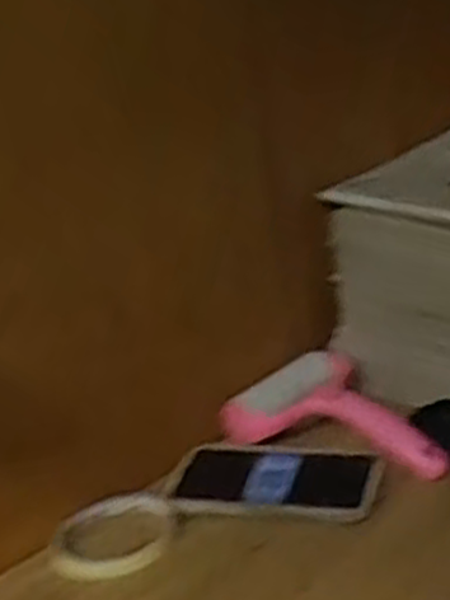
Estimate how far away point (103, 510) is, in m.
0.68
